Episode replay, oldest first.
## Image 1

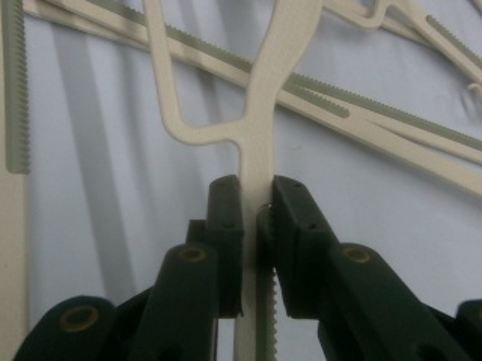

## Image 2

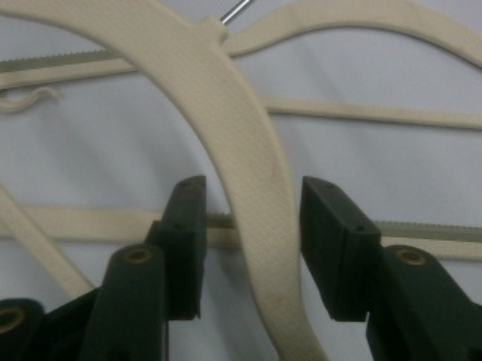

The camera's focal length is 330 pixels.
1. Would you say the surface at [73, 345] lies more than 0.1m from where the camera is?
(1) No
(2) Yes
1
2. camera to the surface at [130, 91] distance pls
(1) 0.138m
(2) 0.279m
1
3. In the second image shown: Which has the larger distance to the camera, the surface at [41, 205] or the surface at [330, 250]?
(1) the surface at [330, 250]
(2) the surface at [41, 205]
2
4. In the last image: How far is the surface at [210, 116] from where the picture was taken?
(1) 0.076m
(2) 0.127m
1
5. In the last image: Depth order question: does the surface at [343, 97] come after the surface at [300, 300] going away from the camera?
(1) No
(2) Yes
2
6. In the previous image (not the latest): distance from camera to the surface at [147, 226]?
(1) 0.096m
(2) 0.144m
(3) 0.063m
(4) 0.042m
2
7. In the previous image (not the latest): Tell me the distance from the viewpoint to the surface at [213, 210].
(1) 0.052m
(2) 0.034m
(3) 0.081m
3
